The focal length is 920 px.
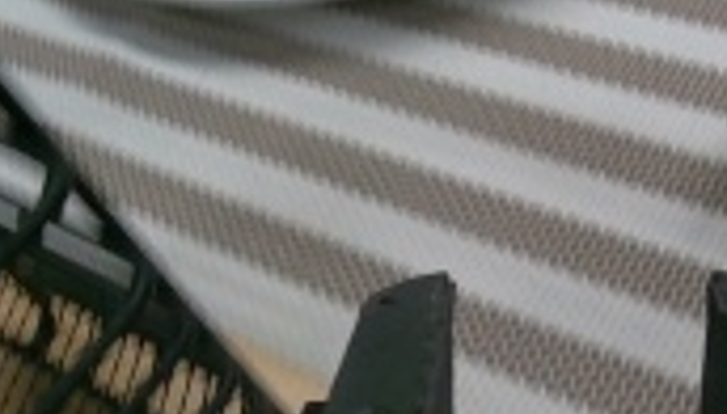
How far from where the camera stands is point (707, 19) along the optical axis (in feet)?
0.625

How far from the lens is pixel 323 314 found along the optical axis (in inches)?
6.76

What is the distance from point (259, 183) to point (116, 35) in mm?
73

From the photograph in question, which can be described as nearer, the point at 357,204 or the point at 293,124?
the point at 357,204

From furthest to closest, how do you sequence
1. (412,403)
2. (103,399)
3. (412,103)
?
1. (412,103)
2. (103,399)
3. (412,403)

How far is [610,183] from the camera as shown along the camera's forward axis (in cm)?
17.1

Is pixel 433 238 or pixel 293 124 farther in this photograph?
pixel 293 124

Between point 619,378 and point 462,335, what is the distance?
1.13 inches

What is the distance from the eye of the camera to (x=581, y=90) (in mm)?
188

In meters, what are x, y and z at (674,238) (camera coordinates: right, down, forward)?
(0.056, 0.006, 0.159)

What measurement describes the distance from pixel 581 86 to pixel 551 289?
0.050 m

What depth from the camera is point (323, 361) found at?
0.541 ft

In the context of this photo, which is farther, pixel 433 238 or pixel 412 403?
pixel 433 238

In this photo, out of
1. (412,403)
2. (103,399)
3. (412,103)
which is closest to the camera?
(412,403)

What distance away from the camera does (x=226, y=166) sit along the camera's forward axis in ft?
0.670

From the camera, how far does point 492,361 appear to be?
0.154 m

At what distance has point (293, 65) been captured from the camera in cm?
21.9

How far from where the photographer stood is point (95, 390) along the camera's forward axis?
166mm

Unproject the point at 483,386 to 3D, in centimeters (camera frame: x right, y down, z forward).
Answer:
(2.1, 3.0, 15.2)

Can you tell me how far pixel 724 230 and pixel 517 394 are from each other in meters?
0.048

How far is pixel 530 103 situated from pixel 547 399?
6.8cm

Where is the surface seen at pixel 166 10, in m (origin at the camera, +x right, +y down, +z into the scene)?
(-0.048, -0.049, 0.247)
